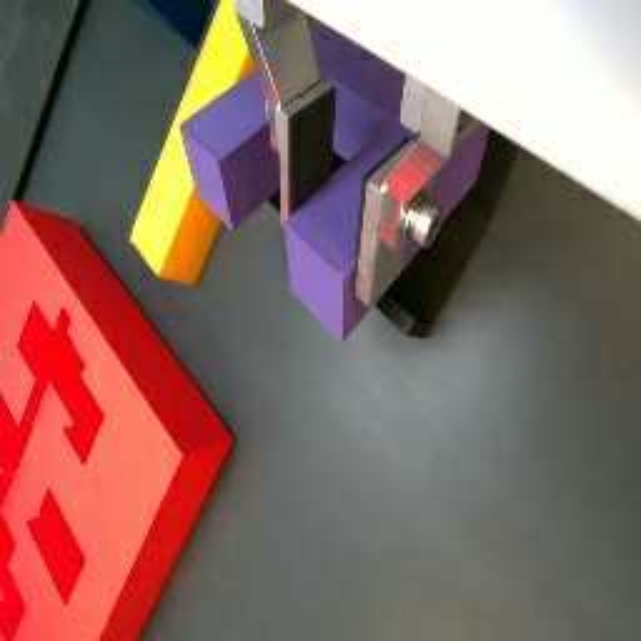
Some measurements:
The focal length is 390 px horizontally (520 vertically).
(1) Distance of the surface at (108, 284) from the lens in mm?
Solution: Along the camera's viewing axis, the surface at (108, 284) is 314 mm out.
(2) Distance of the surface at (266, 296) from the lens in mm?
Solution: Along the camera's viewing axis, the surface at (266, 296) is 271 mm out.
(3) Distance of the surface at (279, 617) from the lens in mm?
Solution: Along the camera's viewing axis, the surface at (279, 617) is 256 mm out.
